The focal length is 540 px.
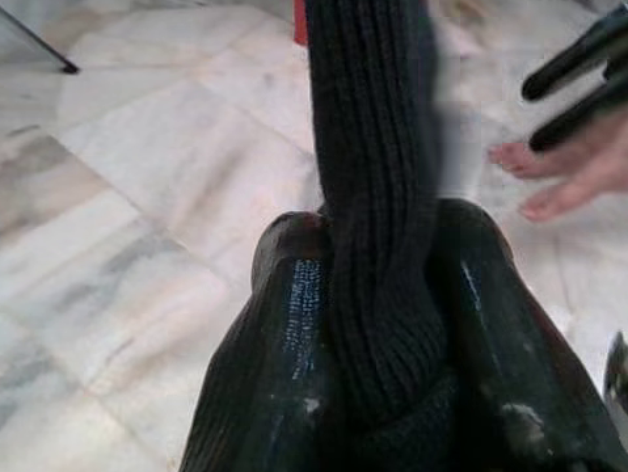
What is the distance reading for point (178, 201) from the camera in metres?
1.039

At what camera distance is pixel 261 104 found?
45.98 inches

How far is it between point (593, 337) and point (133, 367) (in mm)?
731

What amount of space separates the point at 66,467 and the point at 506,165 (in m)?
0.905

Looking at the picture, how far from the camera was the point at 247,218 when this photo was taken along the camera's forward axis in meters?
1.004

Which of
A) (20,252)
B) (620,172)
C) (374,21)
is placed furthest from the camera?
(20,252)

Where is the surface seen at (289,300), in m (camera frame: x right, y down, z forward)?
(-0.003, 0.008, 0.065)

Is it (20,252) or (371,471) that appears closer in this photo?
(371,471)

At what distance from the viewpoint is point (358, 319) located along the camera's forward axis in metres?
0.061

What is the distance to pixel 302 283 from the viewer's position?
0.067 metres

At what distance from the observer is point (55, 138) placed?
3.812 feet

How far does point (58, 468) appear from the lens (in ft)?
2.606

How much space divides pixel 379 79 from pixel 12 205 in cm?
117.5

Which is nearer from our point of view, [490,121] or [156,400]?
[156,400]

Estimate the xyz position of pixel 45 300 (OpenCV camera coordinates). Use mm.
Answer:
(-466, 112, 945)

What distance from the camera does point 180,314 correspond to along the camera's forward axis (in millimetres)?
910

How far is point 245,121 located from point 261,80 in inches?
5.21

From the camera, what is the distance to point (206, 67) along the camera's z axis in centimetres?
125.2

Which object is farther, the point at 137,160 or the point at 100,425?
the point at 137,160

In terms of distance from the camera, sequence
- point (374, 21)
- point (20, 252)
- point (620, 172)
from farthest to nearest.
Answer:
1. point (20, 252)
2. point (620, 172)
3. point (374, 21)

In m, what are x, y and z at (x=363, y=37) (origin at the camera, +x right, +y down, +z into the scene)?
(0.006, -0.023, 0.061)

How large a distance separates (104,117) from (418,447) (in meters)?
1.256

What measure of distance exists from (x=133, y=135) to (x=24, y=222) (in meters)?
0.274
